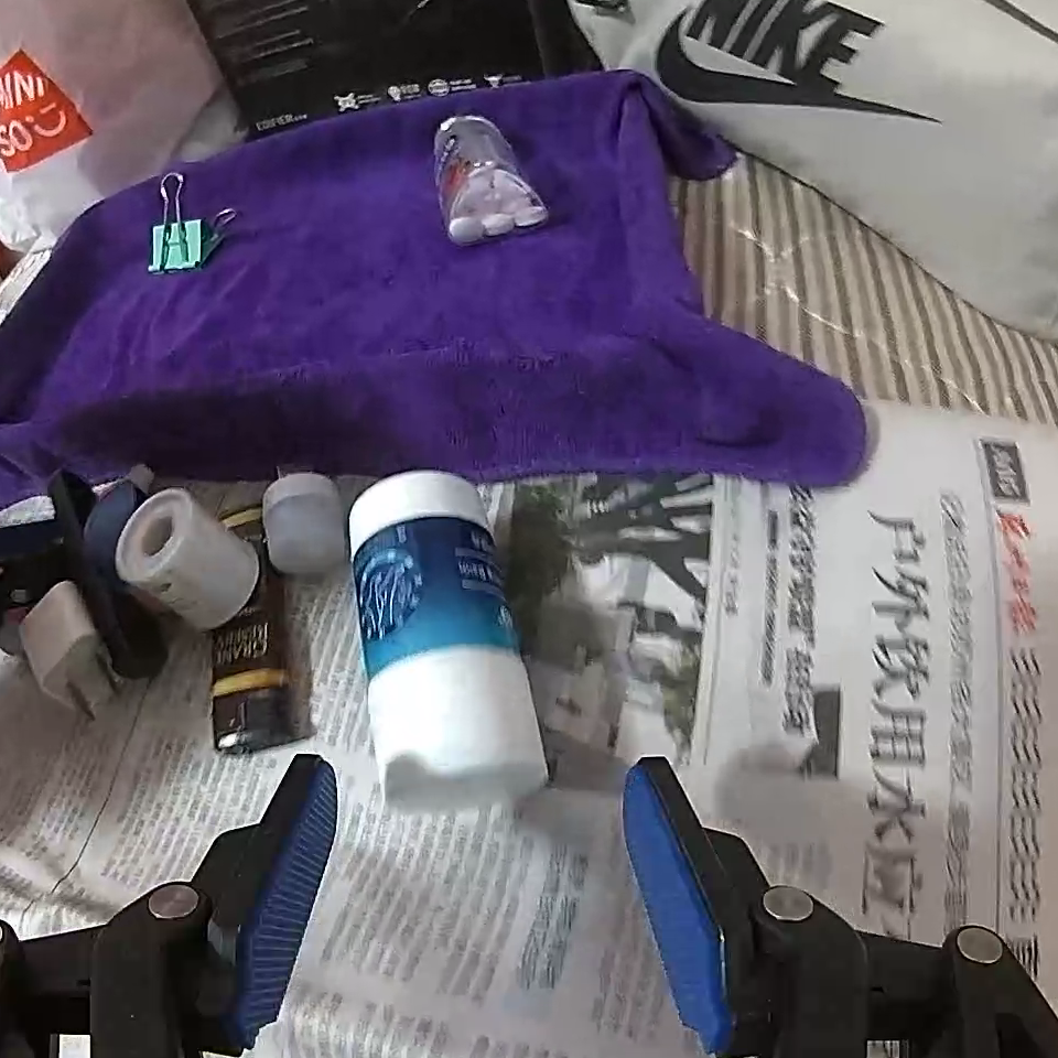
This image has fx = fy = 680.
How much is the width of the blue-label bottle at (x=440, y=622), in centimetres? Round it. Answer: Approximately 3cm.
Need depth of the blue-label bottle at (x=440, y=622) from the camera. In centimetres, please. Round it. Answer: Depth: 14cm.
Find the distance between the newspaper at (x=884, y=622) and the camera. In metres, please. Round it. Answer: It's about 0.15m away.
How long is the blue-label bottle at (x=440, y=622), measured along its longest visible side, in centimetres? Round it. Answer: 8cm end to end.
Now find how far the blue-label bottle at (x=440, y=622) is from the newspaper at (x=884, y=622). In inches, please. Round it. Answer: About 4in, straight-line.
